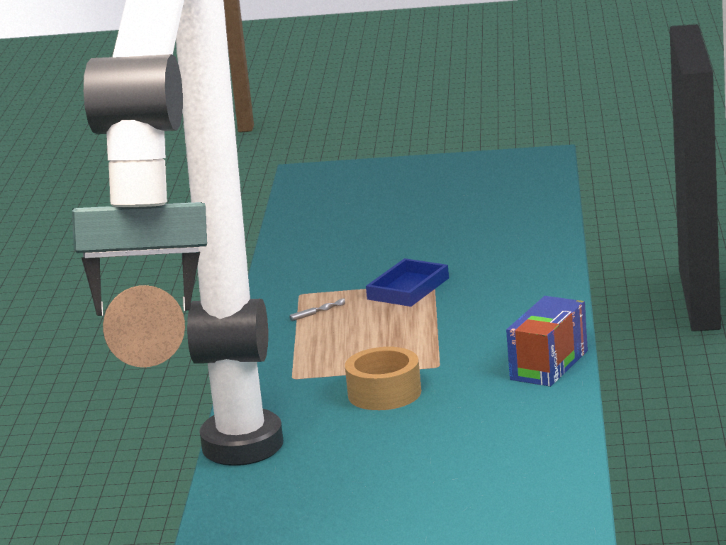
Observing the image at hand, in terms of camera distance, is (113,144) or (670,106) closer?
(113,144)

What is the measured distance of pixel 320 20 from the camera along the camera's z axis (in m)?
7.580

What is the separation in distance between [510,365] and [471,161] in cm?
90.5

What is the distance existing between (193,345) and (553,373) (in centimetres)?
51.3

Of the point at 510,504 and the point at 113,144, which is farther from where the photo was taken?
the point at 510,504

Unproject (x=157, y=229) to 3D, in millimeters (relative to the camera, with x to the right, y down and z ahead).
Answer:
(-224, -47, 2345)

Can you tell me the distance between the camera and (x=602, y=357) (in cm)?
482.0

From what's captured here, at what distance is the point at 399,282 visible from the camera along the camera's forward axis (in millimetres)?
3316

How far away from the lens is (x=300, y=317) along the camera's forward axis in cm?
322.5

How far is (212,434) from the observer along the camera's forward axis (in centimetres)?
282.0

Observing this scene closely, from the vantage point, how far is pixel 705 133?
4.714m

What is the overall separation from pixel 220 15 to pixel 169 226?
0.424m

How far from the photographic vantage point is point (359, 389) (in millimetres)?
2921

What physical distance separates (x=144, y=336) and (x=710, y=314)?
2720 mm

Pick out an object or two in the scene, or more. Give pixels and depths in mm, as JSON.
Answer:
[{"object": "coaster", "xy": [144, 326], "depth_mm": 2360}, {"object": "box", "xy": [546, 340], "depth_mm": 2912}]

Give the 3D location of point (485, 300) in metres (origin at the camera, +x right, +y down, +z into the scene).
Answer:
(0.184, 0.042, 3.231)

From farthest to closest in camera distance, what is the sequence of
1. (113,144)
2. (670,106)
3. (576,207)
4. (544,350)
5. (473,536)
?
(670,106) > (576,207) > (544,350) > (473,536) > (113,144)

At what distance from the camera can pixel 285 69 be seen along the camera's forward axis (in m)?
7.082
